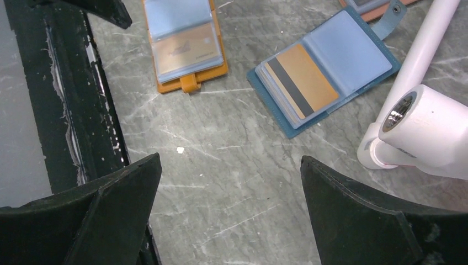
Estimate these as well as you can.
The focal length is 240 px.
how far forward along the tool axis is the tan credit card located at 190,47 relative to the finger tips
For the fingertips to be even with the tan credit card located at 190,47, the arm must advance 0.22m.

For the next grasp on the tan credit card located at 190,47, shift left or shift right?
Compared with the jaws, the tan credit card located at 190,47 is off to the left.

